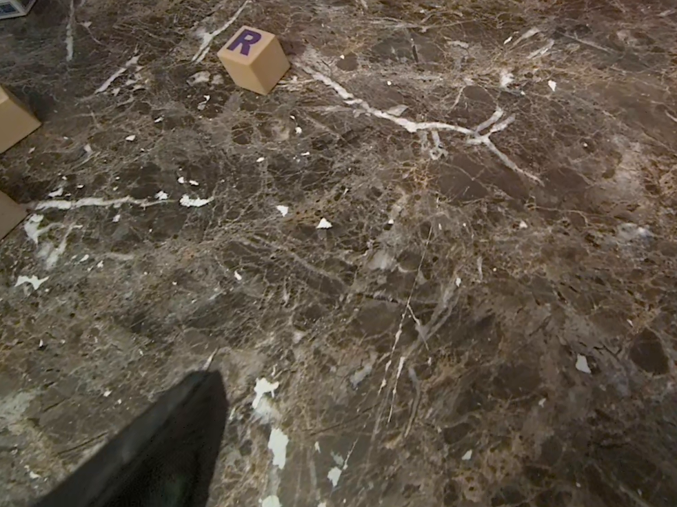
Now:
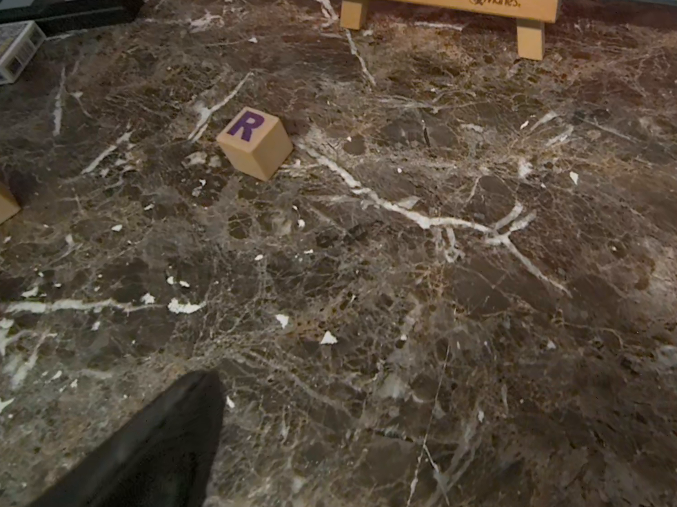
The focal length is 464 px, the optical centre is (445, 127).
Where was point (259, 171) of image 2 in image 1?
[258, 86]
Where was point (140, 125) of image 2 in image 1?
[147, 50]
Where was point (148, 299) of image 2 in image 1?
[162, 196]
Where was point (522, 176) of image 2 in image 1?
[504, 85]
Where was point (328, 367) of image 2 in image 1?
[324, 246]
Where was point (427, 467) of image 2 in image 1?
[410, 321]
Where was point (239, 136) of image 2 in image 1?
[238, 51]
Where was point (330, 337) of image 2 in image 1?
[325, 222]
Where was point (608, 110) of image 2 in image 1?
[588, 25]
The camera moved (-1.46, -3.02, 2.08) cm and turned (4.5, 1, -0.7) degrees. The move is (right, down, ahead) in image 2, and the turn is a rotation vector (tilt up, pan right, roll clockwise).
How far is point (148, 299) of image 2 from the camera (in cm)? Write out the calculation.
Same point in image 1: (162, 196)
Lens distortion: small, but non-square pixels can throw off triangulation
Depth: about 25.9 cm
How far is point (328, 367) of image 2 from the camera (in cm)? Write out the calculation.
Same point in image 1: (324, 246)
Lens distortion: small, but non-square pixels can throw off triangulation
Depth: about 22.9 cm
